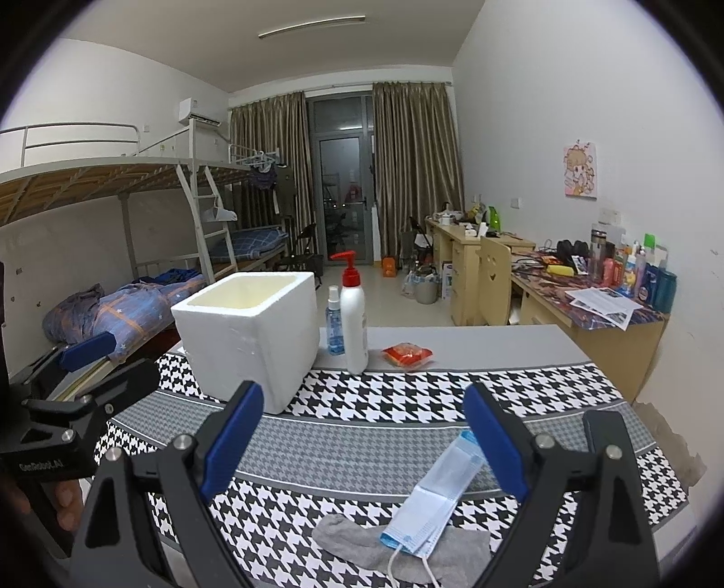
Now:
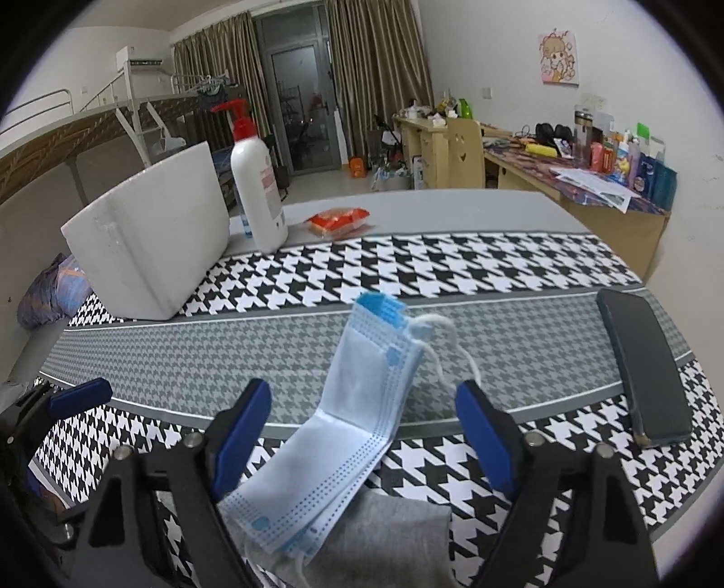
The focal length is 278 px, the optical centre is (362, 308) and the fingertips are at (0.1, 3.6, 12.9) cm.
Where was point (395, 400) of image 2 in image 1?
[469, 478]
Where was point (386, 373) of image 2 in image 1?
[470, 466]
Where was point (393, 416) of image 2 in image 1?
[463, 489]
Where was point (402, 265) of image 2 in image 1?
[456, 397]
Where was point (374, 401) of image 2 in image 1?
[457, 480]
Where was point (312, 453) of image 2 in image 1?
[420, 507]
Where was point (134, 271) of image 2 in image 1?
[260, 376]
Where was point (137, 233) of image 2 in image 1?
[270, 349]
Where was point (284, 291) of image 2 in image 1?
[377, 409]
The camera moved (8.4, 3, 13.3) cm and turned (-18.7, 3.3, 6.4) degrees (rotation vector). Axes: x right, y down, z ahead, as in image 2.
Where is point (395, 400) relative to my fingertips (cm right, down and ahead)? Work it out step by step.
Match in image 1: (469, 478)
Lens distortion: too large to triangulate
Depth by eye: about 11.8 cm
Right of the camera: about 1.4 cm
Down from the camera: about 4.1 cm
Offset = (right, down, depth) - fingertips = (1.4, 4.1, 11.8) - (0.1, 3.6, 12.9) = (1.3, 0.5, -1.1) cm
Between the fingers? yes
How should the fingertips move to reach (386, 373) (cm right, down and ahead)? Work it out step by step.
Match in image 1: (470, 466)
Lens distortion: too large to triangulate
Depth by eye: about 11.0 cm
Right of the camera = (x - centre x) * depth / focal length = (386 - 362) * 11.0 / 278 = 0.9 cm
Down from the camera = (y - centre y) * depth / focal length = (373 - 308) * 11.0 / 278 = 2.6 cm
Offset = (right, down, depth) - fingertips = (0.9, 2.6, 11.0) - (0.1, 3.6, 12.9) = (0.8, -1.0, -1.9) cm
Between the fingers? maybe
